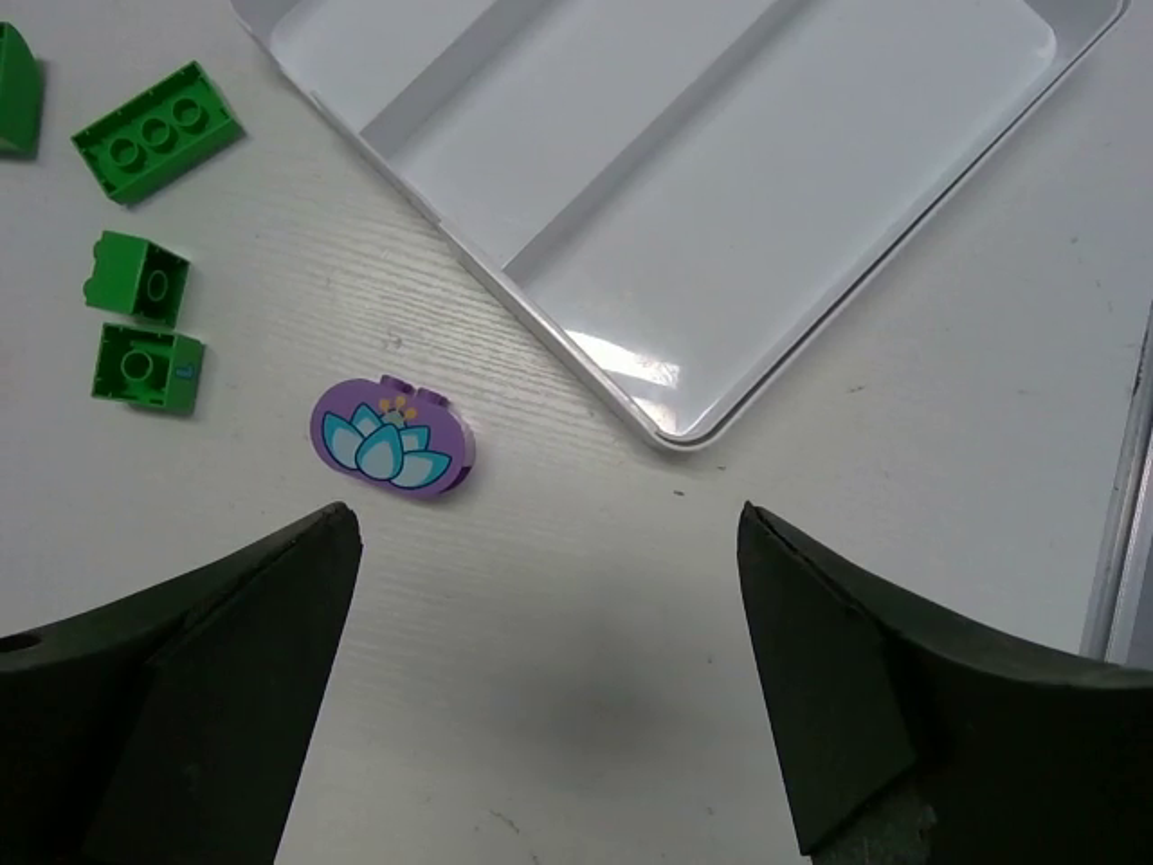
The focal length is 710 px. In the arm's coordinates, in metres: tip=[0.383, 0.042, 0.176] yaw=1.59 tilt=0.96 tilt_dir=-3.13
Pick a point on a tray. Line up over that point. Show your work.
Tray: pixel (671, 179)
Spot straight below the gripper: (558, 507)
Gap right in the image ≈ 0.048 m
Gap up in the image ≈ 0.145 m
Image right, in the arm's axes = (cos(yaw), sin(yaw)) = (cos(1.59), sin(1.59)) = (-0.019, 1.000)
Image up, in the arm's axes = (-sin(yaw), cos(yaw)) = (-1.000, -0.019)
Move = gap right * image right + gap up * image up = 0.048 * (-0.019, 1.000) + 0.145 * (-1.000, -0.019) = (-0.146, 0.045) m
Goal = tip + move = (0.383, 0.042) + (-0.146, 0.045) = (0.237, 0.087) m
Distance to move = sqrt((-0.146)^2 + 0.045^2) = 0.153 m
Lined up already (within 0.02 m)? 0.153 >= 0.02, so no
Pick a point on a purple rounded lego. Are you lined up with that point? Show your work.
Purple rounded lego: pixel (386, 433)
Spot straight below the gripper: (558, 507)
Gap right in the image ≈ -0.069 m
Gap up in the image ≈ 0.029 m
Image right, in the arm's axes = (cos(yaw), sin(yaw)) = (cos(1.59), sin(1.59)) = (-0.019, 1.000)
Image up, in the arm's axes = (-sin(yaw), cos(yaw)) = (-1.000, -0.019)
Move = gap right * image right + gap up * image up = -0.069 * (-0.019, 1.000) + 0.029 * (-1.000, -0.019) = (-0.028, -0.070) m
Goal = tip + move = (0.383, 0.042) + (-0.028, -0.070) = (0.355, -0.028) m
Distance to move = sqrt((-0.028)^2 + (-0.070)^2) = 0.075 m
Lined up (within 0.02 m)? 0.075 >= 0.02, so no
